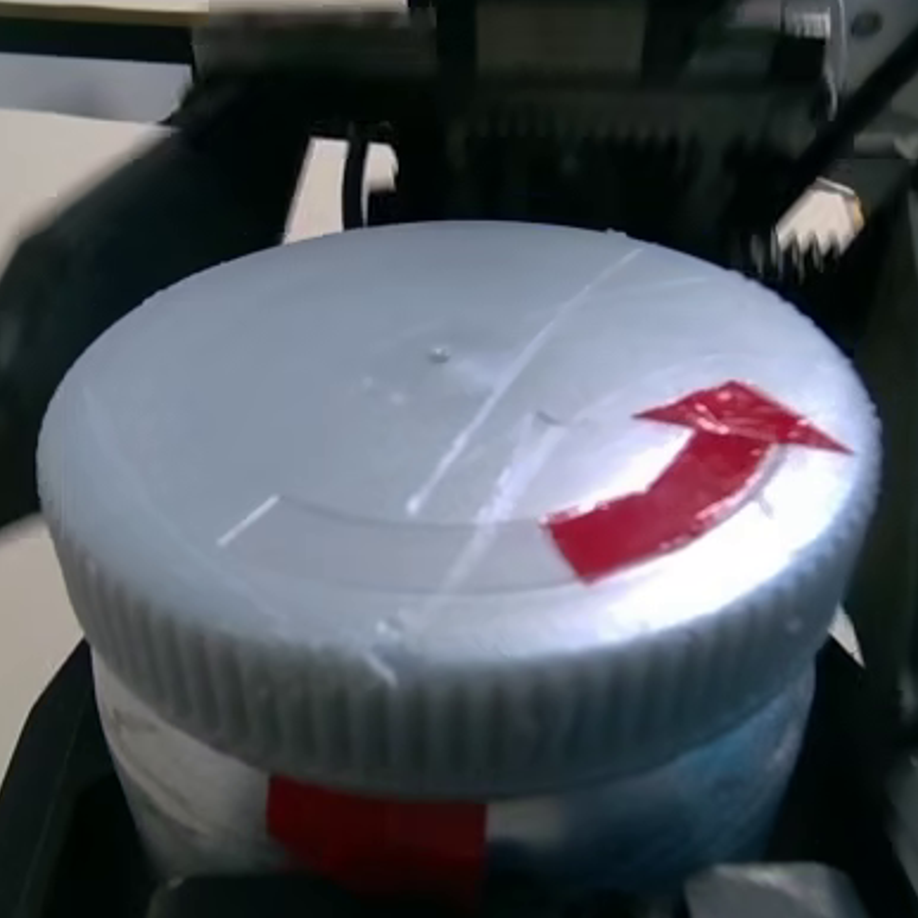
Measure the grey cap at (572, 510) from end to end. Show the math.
True size ≈ 5.7 cm
Edge pixels: (43, 510), (869, 510)
Size in pixels = 869 − 43 = 826 px
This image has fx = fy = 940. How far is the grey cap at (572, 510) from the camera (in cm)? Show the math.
Distance from the camera = focal length × true size ÷ size in pixels = 940 × 5.7 ÷ 826 = 6.5 cm
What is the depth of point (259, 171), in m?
0.142
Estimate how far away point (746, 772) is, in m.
0.068
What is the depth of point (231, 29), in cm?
13.8
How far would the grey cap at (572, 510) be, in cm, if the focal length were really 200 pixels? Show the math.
Distance from the camera = focal length × true size ÷ size in pixels = 200 × 5.7 ÷ 826 = 1.4 cm
